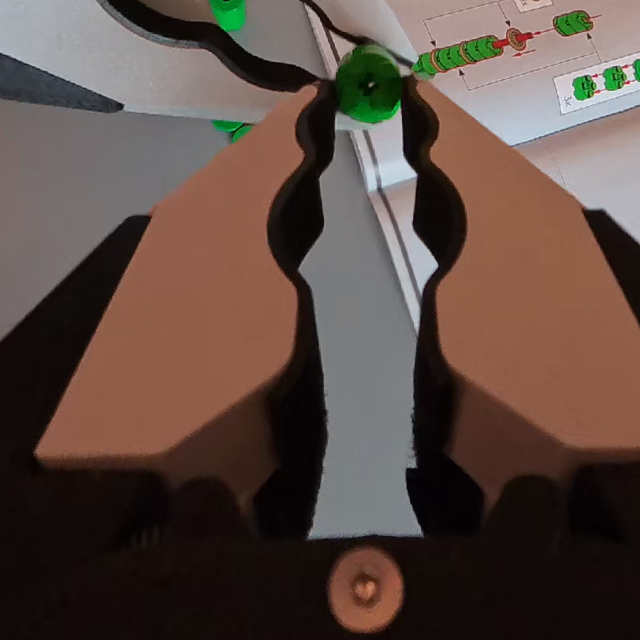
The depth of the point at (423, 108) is 11 cm.
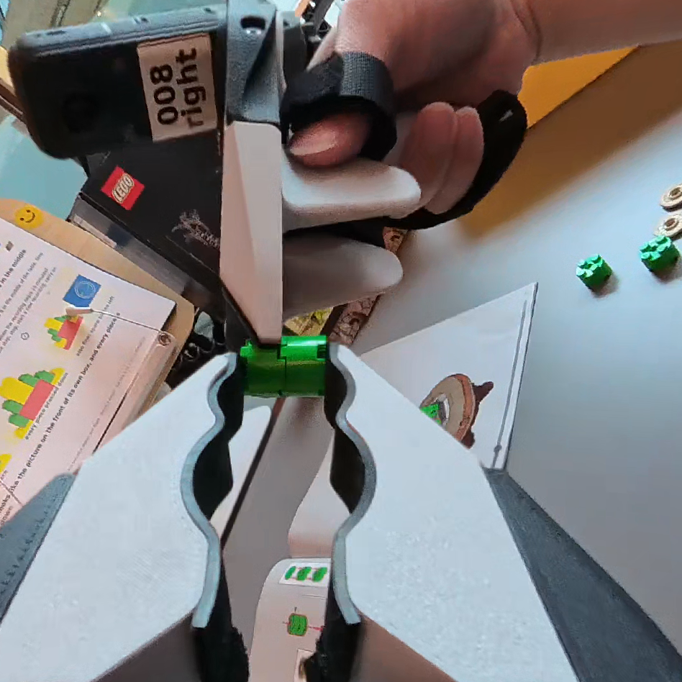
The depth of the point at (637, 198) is 38 cm.
